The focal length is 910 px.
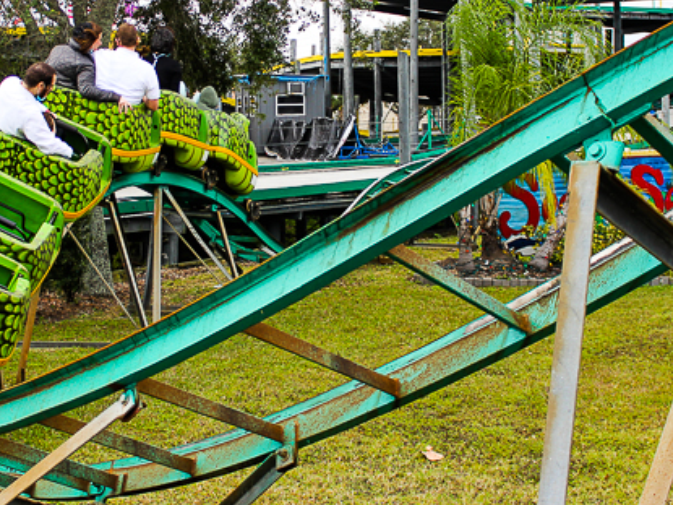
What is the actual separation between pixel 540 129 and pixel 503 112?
10.1m

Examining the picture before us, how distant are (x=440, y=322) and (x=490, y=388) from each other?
8.61 ft

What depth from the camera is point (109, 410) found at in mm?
2605

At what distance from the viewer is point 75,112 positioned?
23.1 feet

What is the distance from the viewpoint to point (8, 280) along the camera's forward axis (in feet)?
15.7

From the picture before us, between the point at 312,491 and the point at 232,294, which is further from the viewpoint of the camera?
the point at 312,491

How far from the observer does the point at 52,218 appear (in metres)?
5.40

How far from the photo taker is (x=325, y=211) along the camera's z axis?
17096mm

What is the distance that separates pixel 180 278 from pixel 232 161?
5004mm

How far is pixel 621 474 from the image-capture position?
17.0 ft

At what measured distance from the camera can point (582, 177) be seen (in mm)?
2047

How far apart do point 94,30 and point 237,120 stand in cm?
193

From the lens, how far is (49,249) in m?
5.27

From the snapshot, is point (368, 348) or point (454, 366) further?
point (368, 348)

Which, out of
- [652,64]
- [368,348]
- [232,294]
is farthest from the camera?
[368,348]

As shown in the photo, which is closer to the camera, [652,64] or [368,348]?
[652,64]

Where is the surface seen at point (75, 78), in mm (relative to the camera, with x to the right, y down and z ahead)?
(-2165, -1438, 7452)

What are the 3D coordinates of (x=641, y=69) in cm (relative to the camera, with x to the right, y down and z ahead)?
(69, -41, 206)

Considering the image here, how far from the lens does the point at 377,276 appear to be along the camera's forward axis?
13573 millimetres

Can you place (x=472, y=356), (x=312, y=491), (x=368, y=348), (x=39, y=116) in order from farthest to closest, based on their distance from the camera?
(x=368, y=348) > (x=39, y=116) > (x=312, y=491) > (x=472, y=356)

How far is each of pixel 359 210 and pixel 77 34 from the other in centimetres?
618

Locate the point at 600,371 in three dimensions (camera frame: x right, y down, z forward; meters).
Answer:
(2.17, 0.97, 7.55)

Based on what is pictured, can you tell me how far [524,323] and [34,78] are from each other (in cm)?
443
